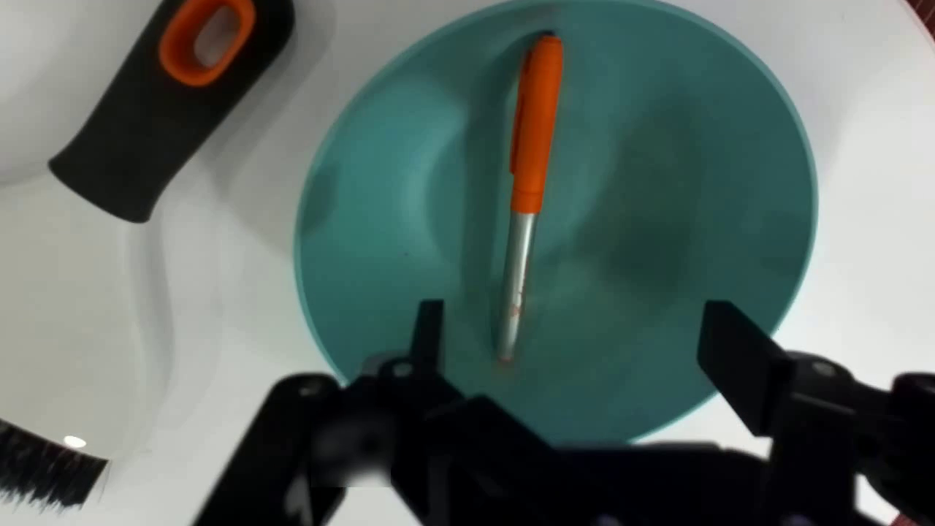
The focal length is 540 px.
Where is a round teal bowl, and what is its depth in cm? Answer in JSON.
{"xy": [676, 221], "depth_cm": 23.5}
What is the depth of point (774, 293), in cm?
19.7
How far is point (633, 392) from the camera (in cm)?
22.7
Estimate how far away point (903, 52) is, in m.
0.22
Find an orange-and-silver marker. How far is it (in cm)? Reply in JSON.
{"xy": [540, 75], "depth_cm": 19.0}
